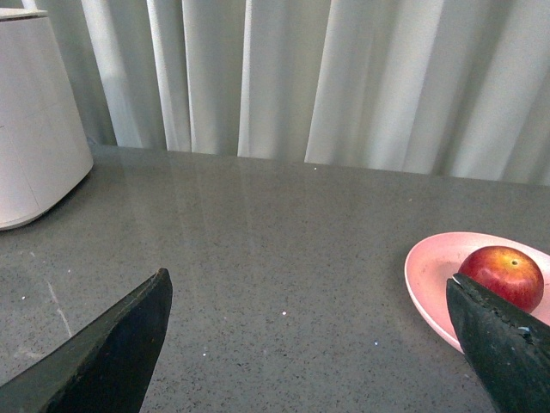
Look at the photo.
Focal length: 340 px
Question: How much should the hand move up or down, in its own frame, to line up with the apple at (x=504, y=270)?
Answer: Move 0.164 meters down.

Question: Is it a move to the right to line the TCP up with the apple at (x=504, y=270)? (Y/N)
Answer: Y

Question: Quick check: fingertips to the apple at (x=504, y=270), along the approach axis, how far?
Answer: 0.202 meters more.

